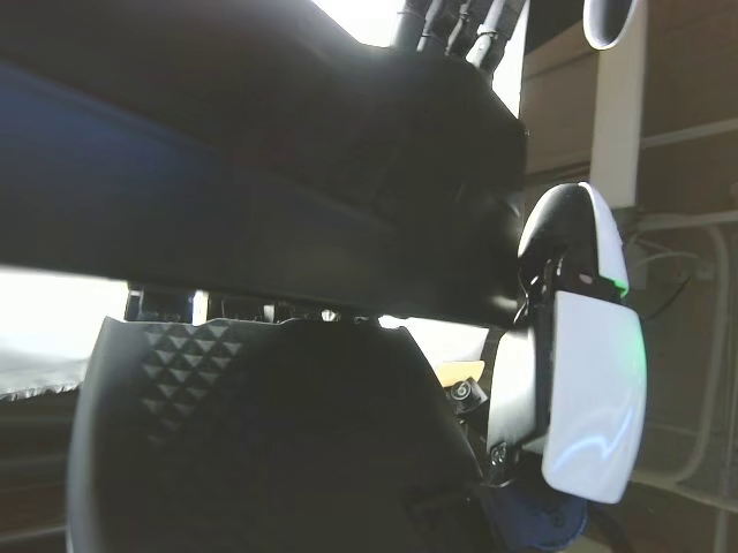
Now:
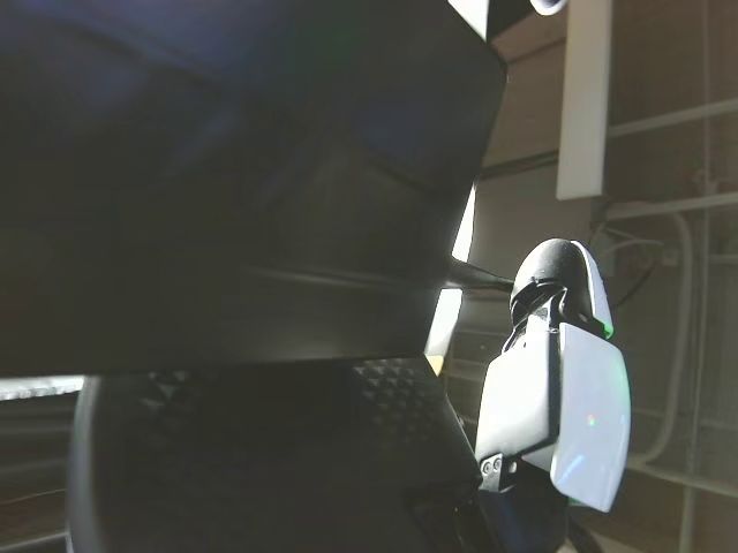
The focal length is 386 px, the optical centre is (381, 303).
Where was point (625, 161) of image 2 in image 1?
[659, 173]
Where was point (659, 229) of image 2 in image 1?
[694, 242]
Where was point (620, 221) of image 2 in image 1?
[654, 234]
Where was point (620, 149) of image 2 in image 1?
[654, 160]
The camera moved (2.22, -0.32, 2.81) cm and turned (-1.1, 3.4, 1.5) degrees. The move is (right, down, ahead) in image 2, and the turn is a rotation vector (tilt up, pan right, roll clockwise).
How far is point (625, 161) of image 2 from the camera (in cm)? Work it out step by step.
Match in image 1: (659, 173)
Lens distortion: too large to triangulate
Depth by eye ≈ 201.9 cm
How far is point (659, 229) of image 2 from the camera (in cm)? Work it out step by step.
Match in image 1: (694, 242)
Lens distortion: too large to triangulate
Depth by eye ≈ 196.9 cm
